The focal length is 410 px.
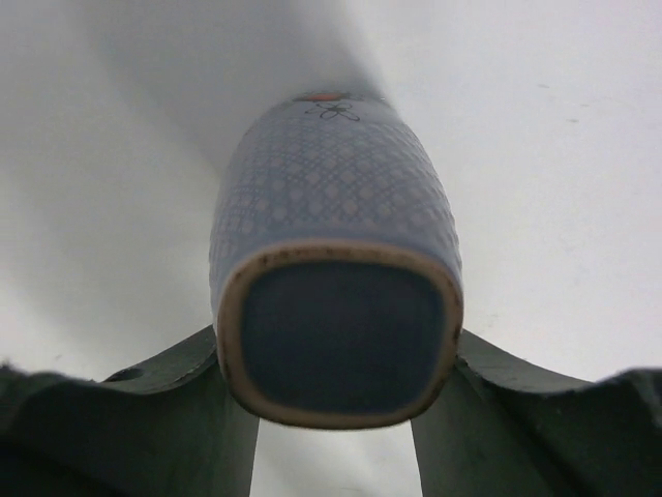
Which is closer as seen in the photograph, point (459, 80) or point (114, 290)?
point (459, 80)

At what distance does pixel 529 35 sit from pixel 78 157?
16.1cm

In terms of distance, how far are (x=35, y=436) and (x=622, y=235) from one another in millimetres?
207

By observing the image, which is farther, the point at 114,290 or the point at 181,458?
the point at 114,290

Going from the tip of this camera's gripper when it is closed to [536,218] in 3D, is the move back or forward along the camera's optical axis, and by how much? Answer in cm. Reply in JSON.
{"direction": "forward", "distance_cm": 1.9}

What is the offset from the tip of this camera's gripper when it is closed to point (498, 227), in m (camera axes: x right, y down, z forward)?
(0.069, -0.027, 0.019)

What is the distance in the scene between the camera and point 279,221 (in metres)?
0.079

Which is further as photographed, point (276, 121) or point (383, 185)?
point (276, 121)

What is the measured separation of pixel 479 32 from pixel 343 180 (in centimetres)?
8.6

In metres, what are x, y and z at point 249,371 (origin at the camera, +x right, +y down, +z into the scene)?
(-0.017, 0.024, 0.080)

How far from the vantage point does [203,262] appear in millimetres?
168

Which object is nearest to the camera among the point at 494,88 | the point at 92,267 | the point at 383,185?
the point at 383,185

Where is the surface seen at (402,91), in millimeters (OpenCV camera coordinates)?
(23, -55, 139)

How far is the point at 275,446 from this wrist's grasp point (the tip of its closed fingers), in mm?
135

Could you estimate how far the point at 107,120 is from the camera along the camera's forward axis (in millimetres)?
138

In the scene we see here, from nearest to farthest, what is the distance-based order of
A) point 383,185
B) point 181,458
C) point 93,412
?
point 93,412, point 181,458, point 383,185

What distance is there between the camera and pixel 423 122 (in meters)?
0.145

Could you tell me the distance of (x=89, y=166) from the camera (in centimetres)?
14.5

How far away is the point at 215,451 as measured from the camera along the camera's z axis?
0.075 meters

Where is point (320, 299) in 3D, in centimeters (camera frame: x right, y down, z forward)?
(-0.3, 0.9, 7.9)

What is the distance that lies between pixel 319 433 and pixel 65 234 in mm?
167

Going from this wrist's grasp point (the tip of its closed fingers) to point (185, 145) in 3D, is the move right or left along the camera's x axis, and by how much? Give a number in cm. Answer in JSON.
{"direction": "left", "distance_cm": 5.2}

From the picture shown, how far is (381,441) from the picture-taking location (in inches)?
9.47

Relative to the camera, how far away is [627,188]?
0.536 feet

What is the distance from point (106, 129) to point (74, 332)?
0.324ft

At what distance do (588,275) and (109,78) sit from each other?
210 millimetres

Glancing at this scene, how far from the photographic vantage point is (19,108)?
134 mm
